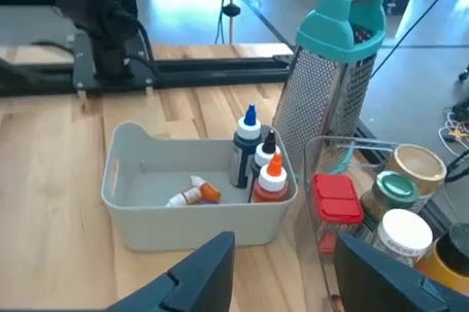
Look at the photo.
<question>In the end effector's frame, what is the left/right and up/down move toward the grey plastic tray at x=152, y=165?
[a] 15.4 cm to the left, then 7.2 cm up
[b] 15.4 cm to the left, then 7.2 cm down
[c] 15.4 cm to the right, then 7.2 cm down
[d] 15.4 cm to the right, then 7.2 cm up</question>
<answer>b</answer>
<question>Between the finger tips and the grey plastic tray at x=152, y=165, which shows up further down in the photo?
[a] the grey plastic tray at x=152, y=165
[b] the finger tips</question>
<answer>b</answer>
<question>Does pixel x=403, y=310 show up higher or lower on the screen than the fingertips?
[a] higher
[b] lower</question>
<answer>b</answer>
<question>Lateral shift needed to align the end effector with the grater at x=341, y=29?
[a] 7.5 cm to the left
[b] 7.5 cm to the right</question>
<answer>b</answer>
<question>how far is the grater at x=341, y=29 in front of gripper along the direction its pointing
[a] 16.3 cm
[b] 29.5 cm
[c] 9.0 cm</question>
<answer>b</answer>
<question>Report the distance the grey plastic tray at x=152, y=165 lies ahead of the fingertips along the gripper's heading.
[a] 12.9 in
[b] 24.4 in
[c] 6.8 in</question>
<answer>a</answer>
